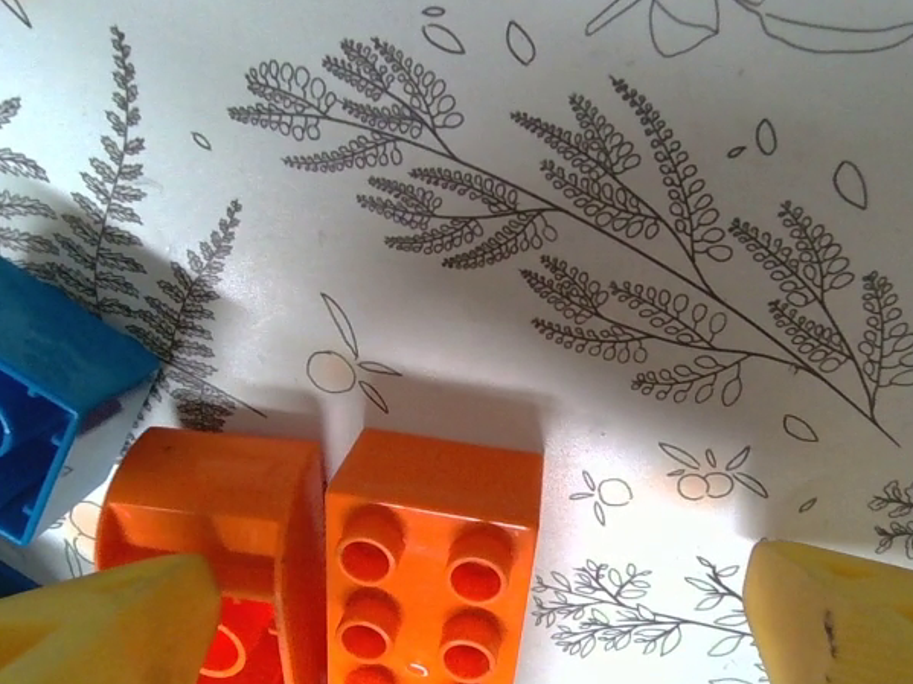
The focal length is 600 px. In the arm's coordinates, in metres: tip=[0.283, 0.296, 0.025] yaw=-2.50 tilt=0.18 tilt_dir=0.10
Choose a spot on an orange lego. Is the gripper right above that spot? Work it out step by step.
Orange lego: pixel (430, 515)
Where the gripper would land: (478, 573)
Offset right in the picture ≈ -0.007 m
Offset up in the picture ≈ 0.013 m
Picture right, in the arm's axes = (cos(yaw), sin(yaw)) = (cos(-2.50), sin(-2.50)) = (-0.801, -0.598)
Picture up, in the arm's axes = (-sin(yaw), cos(yaw)) = (0.598, -0.801)
Move = offset right × picture right + offset up × picture up = -0.007 × (-0.801, -0.598) + 0.013 × (0.598, -0.801) = (0.013, -0.006) m
Goal = tip + move = (0.283, 0.296) + (0.013, -0.006) = (0.296, 0.290) m
Length of the move = √(0.013² + (-0.006)²) = 0.014 m
Lined up (within 0.02 m)? 0.014 < 0.02, so yes
